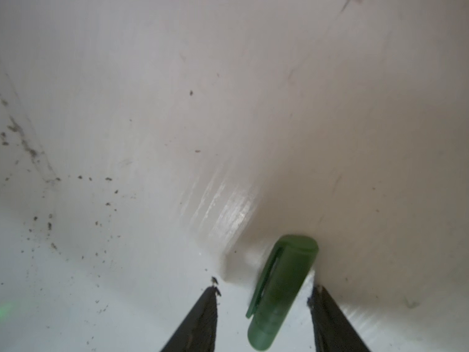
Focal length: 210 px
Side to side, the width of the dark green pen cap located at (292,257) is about 2 centimetres.
